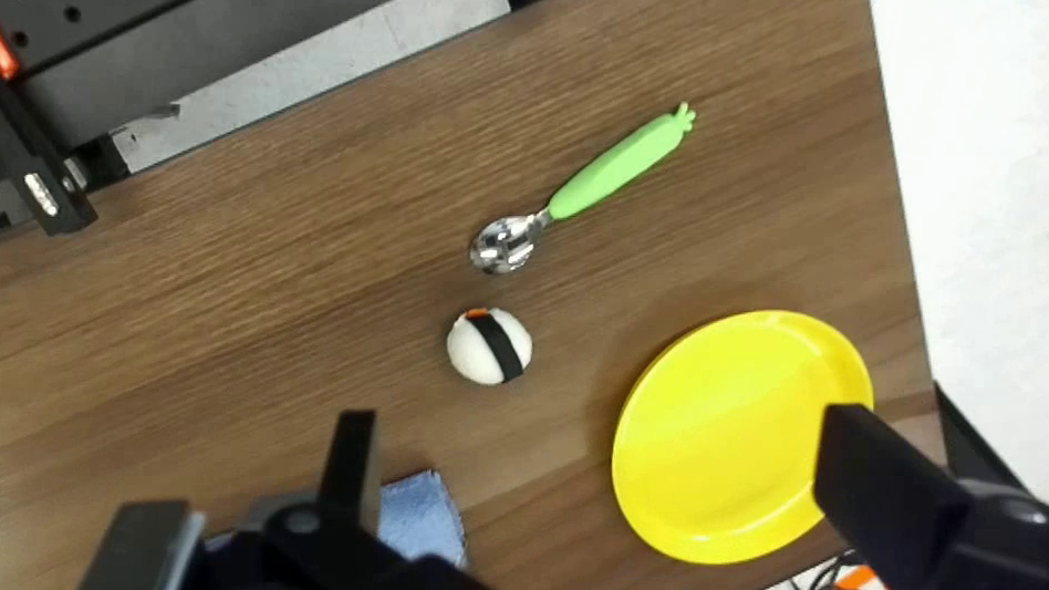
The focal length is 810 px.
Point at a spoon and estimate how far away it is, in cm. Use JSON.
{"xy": [584, 188], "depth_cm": 45.3}
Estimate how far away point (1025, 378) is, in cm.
146.4
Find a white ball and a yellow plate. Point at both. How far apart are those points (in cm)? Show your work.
White ball: pixel (491, 345), depth ≈ 45.3 cm
Yellow plate: pixel (733, 433), depth ≈ 54.0 cm
Offset in the image plane ≈ 17.3 cm
Depth offset = 54.0 - 45.3 = 8.7 cm
Total distance = √(offset in the image plane² + depth offset²) = √(17.3² + 8.7²) = 19.4 cm
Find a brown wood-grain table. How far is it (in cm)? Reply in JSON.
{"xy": [217, 310], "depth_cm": 45.1}
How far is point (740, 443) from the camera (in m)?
0.544
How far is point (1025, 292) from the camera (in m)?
1.397
